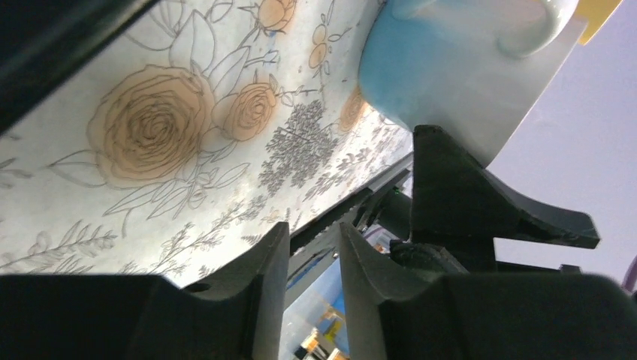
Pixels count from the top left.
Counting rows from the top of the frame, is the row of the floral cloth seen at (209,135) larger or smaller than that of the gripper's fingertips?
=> smaller
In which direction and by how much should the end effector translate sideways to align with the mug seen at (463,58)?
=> right by 68 millimetres
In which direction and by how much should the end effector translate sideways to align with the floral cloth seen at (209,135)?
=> left by 38 millimetres
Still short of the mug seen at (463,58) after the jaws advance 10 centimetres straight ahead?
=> no
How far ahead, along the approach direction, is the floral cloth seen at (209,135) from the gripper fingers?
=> approx. 7 millimetres
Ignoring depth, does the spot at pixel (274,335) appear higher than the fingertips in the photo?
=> no
